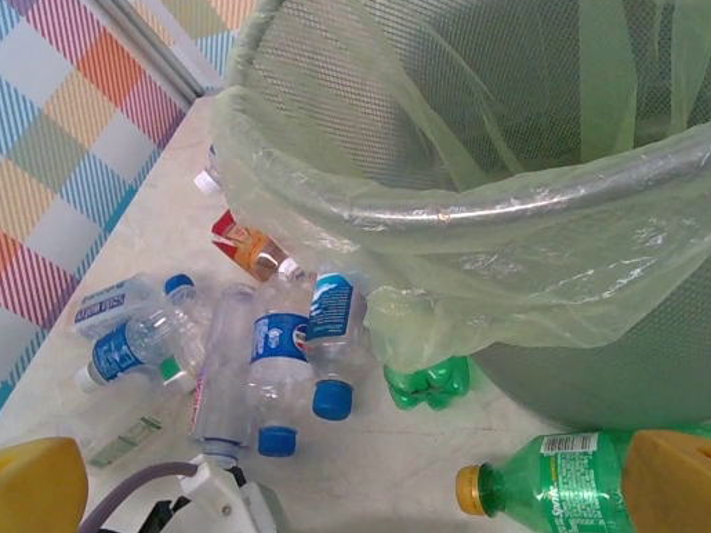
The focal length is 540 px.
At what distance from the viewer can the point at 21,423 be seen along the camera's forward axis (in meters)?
0.66

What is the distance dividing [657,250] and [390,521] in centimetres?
31.9

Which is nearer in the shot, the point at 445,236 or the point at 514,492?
the point at 445,236

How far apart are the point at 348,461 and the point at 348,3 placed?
328 millimetres

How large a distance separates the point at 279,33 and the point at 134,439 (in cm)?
42.9

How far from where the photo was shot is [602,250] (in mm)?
139

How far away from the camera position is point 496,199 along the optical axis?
0.453 feet

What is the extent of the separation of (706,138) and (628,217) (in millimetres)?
23

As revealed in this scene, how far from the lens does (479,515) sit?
1.198ft

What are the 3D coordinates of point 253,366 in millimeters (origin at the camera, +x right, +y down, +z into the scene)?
(-87, 85, 462)

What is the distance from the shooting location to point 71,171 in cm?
80.4

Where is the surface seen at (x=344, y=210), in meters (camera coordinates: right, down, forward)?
(-0.003, -0.017, 0.162)

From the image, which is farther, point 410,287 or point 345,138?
point 345,138

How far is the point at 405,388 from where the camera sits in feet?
1.27

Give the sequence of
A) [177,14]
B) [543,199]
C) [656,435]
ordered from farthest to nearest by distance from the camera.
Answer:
[177,14], [543,199], [656,435]

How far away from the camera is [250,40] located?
0.851 ft

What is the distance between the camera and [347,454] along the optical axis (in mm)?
434
